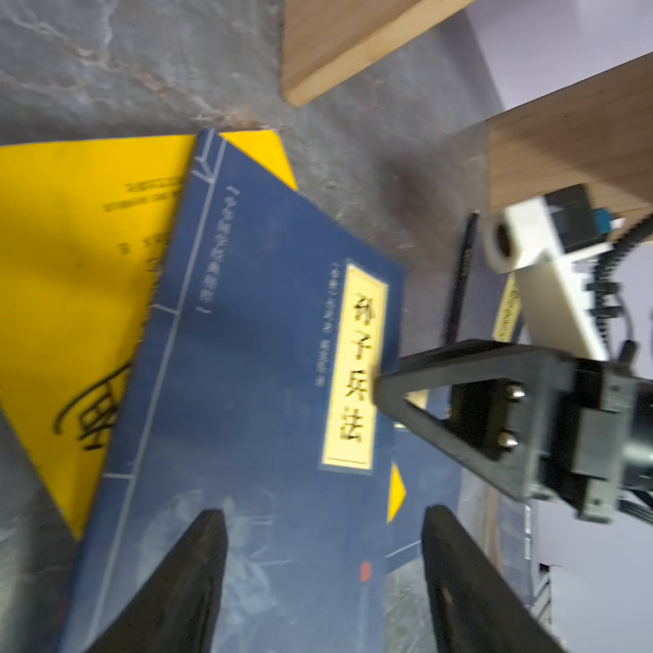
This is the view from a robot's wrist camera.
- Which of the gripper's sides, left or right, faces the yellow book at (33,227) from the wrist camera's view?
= left
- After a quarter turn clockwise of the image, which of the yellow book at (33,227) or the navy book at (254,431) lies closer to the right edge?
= the yellow book
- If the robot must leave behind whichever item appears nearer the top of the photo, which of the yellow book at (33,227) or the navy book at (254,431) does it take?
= the navy book
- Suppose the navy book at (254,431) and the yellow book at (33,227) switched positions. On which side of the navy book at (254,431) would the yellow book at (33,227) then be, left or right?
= right
